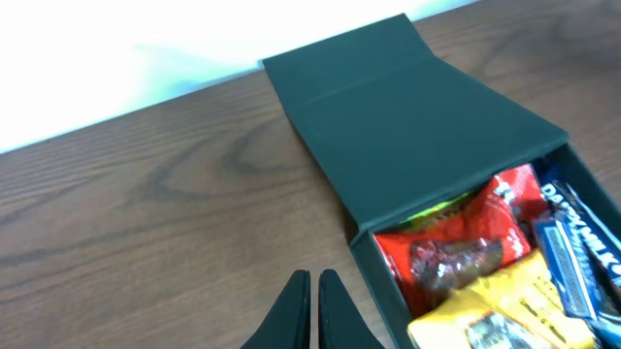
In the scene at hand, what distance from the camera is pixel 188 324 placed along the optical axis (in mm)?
284

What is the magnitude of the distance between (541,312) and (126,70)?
442mm

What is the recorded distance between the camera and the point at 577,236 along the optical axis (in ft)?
0.82

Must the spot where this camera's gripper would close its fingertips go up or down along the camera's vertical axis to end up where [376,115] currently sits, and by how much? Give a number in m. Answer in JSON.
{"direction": "up", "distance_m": 0.095}

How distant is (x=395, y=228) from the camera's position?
274 millimetres

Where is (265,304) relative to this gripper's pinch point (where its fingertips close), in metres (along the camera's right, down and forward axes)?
(-0.043, 0.087, 0.196)

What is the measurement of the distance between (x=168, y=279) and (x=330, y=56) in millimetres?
307

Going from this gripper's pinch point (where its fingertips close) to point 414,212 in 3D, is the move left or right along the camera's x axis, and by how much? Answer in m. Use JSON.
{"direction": "right", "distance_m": 0.080}

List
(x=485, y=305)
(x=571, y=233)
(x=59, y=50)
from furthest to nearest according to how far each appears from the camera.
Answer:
(x=59, y=50) > (x=571, y=233) > (x=485, y=305)

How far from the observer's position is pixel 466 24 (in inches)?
16.37

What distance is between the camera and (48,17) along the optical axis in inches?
10.68

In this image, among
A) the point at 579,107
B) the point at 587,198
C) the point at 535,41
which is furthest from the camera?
the point at 535,41

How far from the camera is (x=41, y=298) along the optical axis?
0.29 meters

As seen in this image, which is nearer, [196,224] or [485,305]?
[485,305]

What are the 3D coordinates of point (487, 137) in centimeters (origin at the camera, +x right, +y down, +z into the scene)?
(15.5, -3.4, 27.9)

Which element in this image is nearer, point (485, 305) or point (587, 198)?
point (485, 305)

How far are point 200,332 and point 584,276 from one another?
31.2cm

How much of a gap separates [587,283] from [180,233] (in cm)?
34.3

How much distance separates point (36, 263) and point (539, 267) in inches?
17.53

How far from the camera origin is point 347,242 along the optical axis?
1.024 feet

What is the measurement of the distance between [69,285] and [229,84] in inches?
10.29

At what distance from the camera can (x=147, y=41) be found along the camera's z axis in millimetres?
324

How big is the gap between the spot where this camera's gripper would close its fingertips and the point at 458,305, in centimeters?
17.3

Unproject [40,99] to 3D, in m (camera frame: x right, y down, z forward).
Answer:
(-0.290, -0.081, 0.331)

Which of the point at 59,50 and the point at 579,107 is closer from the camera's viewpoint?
the point at 59,50

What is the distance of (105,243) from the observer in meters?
0.31

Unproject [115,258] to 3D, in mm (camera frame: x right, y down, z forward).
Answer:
(-191, 81, 303)
